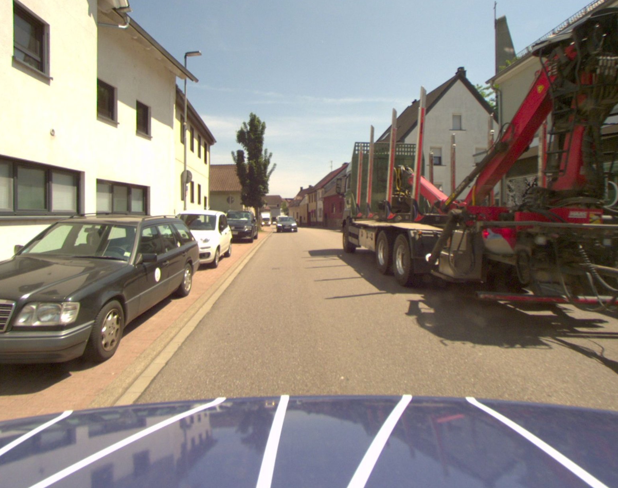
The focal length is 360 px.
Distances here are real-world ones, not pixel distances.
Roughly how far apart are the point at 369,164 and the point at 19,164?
9064 mm

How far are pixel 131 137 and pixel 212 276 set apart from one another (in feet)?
19.3

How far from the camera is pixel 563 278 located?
14.1 ft

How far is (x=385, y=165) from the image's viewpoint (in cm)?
1157

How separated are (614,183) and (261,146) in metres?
27.1

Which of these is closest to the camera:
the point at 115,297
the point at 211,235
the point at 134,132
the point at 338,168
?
the point at 115,297

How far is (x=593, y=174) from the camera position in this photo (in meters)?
4.44

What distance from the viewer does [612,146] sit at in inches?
177

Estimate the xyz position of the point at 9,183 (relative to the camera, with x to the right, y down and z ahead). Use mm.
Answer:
(-5528, -1106, 6211)

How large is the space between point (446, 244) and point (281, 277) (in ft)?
14.2

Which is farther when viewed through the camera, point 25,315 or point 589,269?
point 589,269

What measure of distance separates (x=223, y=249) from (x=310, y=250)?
17.8ft

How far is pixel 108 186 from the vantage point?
1039cm

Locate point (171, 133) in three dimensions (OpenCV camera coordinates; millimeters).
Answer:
(-5634, -4472, 14025)

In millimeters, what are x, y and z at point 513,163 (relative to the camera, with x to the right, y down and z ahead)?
(3183, -1278, 5844)

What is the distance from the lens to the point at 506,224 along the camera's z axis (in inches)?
181

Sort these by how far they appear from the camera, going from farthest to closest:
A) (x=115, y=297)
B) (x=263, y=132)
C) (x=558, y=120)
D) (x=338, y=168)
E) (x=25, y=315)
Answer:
(x=338, y=168), (x=263, y=132), (x=558, y=120), (x=115, y=297), (x=25, y=315)

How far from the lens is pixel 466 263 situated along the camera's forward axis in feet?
16.9

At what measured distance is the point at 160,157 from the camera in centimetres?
1313

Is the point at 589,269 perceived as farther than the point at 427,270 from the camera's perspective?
No

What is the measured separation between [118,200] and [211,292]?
2796cm

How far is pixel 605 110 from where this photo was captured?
4.32m

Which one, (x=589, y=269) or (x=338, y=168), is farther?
(x=338, y=168)
